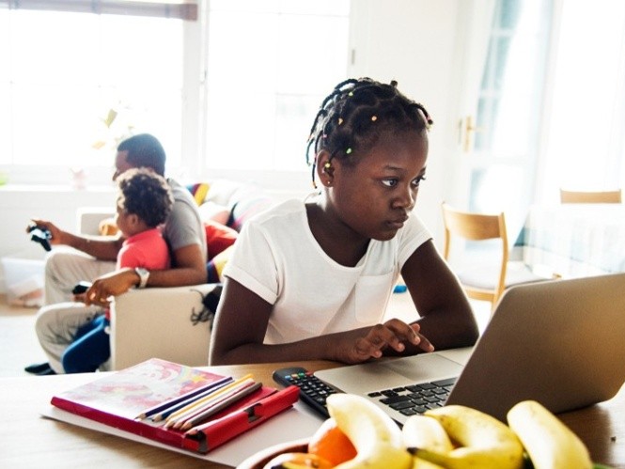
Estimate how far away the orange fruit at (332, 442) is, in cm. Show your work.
Edges: (323, 423), (353, 458)
Actual span across the line of sight ~ 3.7 cm
Apparent span = sqrt((353 - 323)**2 + (458 - 423)**2) = 46 px
Focal length ~ 680 px
Depth = focal length * actual span / apparent span = 680 * 3.7 / 46 = 54.7 cm
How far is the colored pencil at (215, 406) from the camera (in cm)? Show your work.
Edges: (176, 428), (258, 382)
Actual span across the line of sight ~ 11.1 cm
Apparent span = sqrt((258 - 176)**2 + (428 - 382)**2) = 94 px
Depth = focal length * actual span / apparent span = 680 * 11.1 / 94 = 80.3 cm
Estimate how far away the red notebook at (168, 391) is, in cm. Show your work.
Edges: (50, 402), (297, 390)
Actual span across the line of sight ~ 30.1 cm
Apparent span = sqrt((297 - 50)**2 + (402 - 390)**2) = 247 px
Depth = focal length * actual span / apparent span = 680 * 30.1 / 247 = 82.9 cm
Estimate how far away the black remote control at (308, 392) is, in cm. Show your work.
Edges: (272, 377), (327, 409)
Actual span across the line of sight ~ 8.6 cm
Apparent span = sqrt((327 - 272)**2 + (409 - 377)**2) = 64 px
Depth = focal length * actual span / apparent span = 680 * 8.6 / 64 = 91.4 cm
